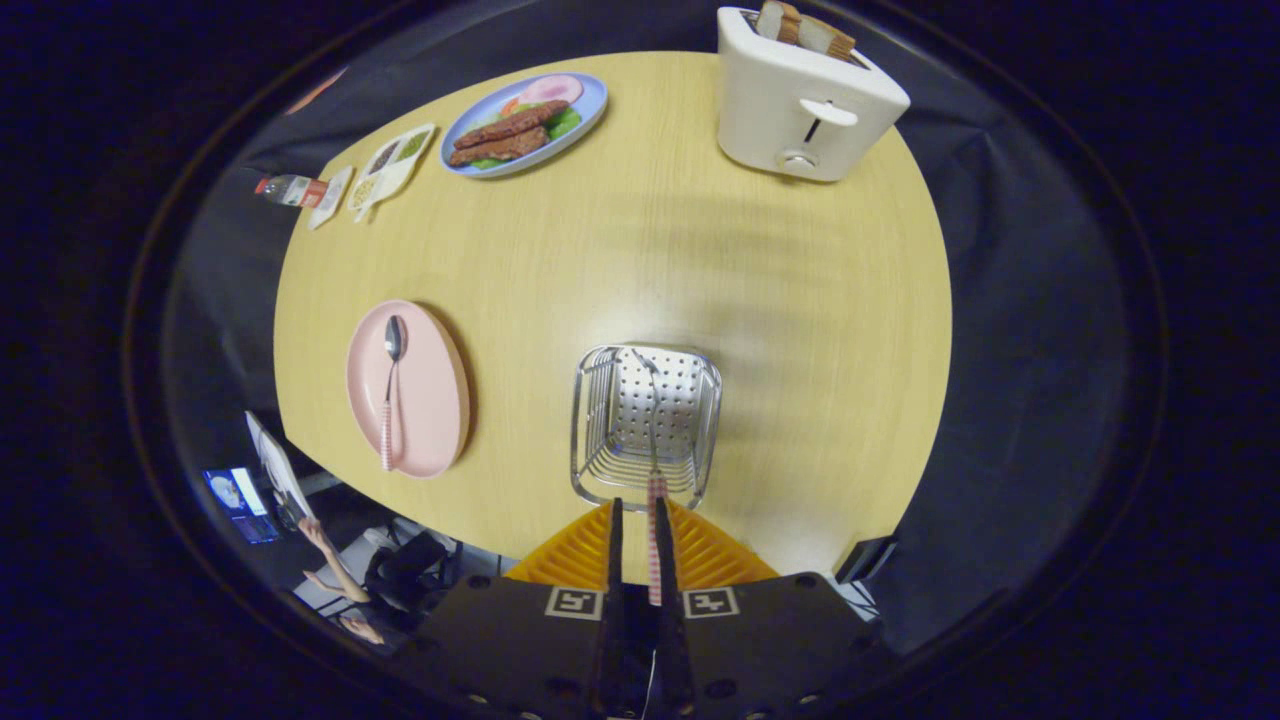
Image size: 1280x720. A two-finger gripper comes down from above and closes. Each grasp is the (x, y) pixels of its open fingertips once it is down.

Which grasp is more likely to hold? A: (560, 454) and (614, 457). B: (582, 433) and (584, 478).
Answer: A

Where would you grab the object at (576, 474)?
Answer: [[565, 458], [607, 457]]

